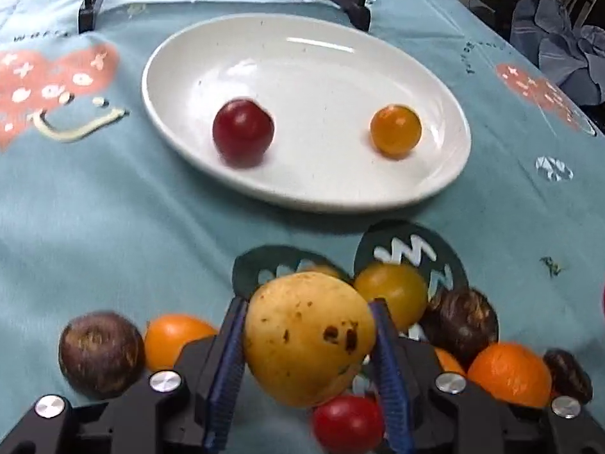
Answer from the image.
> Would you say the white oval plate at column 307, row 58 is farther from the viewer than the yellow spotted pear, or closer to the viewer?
farther
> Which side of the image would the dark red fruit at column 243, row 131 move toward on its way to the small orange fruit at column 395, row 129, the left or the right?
right
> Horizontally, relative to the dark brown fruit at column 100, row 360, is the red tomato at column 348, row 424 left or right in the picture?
right
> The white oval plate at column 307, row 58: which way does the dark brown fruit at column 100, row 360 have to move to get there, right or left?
right
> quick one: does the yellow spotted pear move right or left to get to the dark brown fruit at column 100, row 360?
left
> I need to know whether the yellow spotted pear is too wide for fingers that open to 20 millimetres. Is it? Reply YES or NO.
YES
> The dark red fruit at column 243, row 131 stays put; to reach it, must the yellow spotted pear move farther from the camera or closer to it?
farther
